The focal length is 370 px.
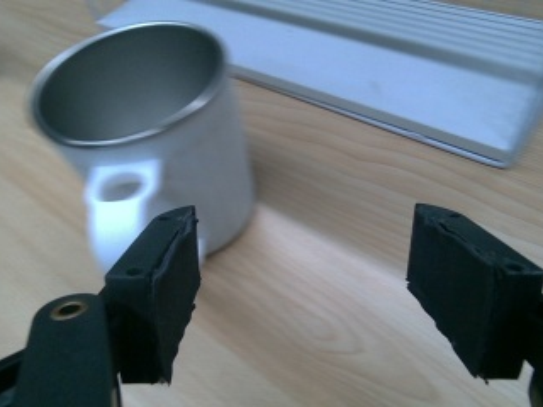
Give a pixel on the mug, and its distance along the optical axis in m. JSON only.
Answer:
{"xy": [160, 144], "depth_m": 0.138}

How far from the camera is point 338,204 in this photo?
0.755ft

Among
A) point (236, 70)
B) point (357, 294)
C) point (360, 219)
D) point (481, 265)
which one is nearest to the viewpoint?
point (481, 265)

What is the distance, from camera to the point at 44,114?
0.507 feet

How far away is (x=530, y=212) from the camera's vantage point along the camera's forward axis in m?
0.212

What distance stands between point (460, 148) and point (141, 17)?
0.320m

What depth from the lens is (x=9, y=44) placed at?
1.308 ft

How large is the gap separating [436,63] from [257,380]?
0.249m

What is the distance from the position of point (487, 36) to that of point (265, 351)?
28.6 cm

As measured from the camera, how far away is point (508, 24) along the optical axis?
291 mm

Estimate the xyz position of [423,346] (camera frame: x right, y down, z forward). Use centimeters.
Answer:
(7.3, 6.9, 17.7)

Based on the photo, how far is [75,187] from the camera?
0.865 ft

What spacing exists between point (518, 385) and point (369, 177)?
0.133 m

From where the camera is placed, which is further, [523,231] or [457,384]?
[523,231]

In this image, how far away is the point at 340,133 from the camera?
0.869 ft

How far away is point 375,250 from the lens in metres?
0.209

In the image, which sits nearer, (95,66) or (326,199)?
(95,66)

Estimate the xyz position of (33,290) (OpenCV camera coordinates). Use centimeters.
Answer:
(-14.2, 5.2, 21.9)
